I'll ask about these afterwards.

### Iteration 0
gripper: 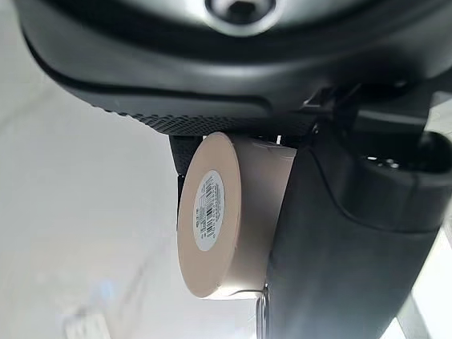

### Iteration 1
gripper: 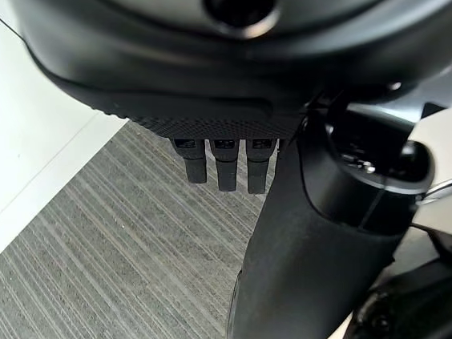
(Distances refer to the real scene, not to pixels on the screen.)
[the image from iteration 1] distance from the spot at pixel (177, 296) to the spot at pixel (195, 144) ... 574mm
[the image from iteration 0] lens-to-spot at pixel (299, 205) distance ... 60mm
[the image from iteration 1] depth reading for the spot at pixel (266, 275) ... 71mm
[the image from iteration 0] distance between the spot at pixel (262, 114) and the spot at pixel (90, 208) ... 632mm
